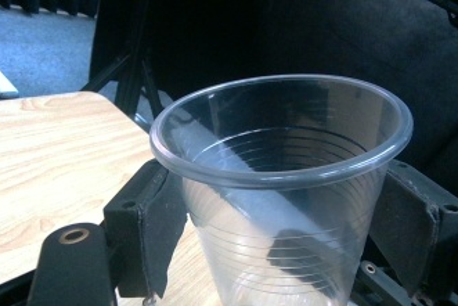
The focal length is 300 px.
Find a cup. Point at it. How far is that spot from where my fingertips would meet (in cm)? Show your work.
Where the fingertips would meet: pixel (271, 186), depth ~ 11.4 cm
Cup: pixel (285, 201), depth ~ 6.6 cm
Ahead = object depth - fingertip depth = 6.6 - 11.4 = -4.8 cm
Right of the fingertips ~ -0.1 cm
Down from the fingertips ~ 0.0 cm
Distance = sqrt(ahead**2 + right**2 + down**2) = sqrt((-4.8)**2 + (-0.1)**2 + 0.0**2) = 4.8 cm
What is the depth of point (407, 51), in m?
0.883
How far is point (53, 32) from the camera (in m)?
1.783
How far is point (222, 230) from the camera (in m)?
0.077
